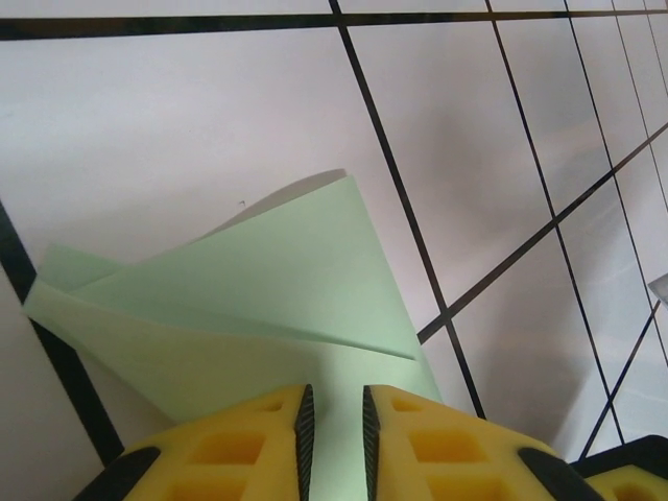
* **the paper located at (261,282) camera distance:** 3.8 in.
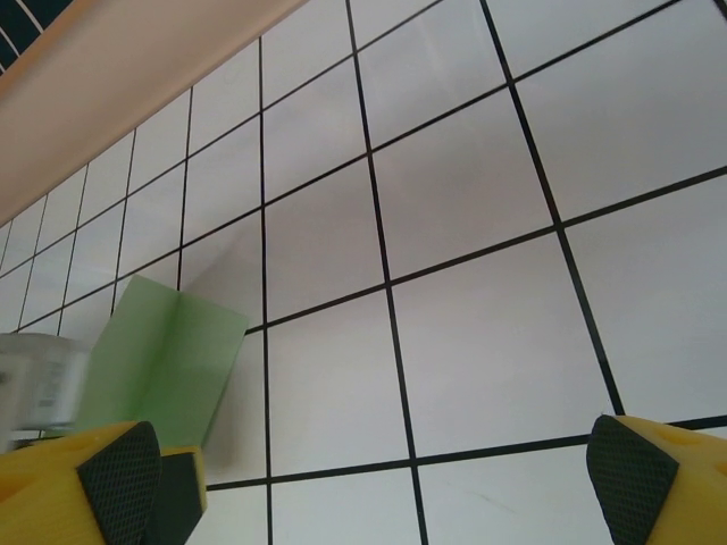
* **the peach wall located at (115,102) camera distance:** 20.8 in.
